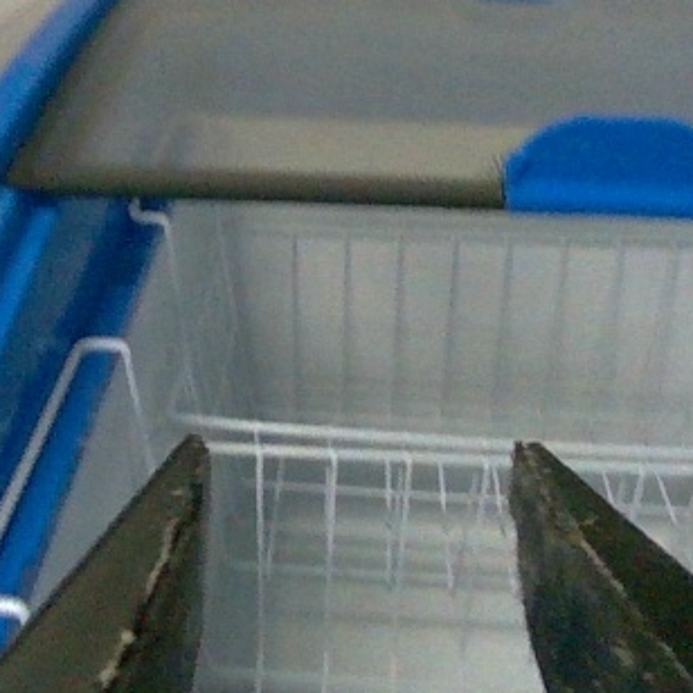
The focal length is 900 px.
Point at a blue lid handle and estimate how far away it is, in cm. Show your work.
Location: (642, 167)
Endpoints: (613, 118), (613, 212)
Size in pixels = 212 − 118 = 94 px
True size ≈ 3.6 cm
Distance from the camera = focal length × true size ÷ size in pixels = 900 × 3.6 ÷ 94 = 34.5 cm
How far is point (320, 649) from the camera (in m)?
0.590
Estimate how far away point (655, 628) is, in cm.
6.9
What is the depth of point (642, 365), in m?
0.701
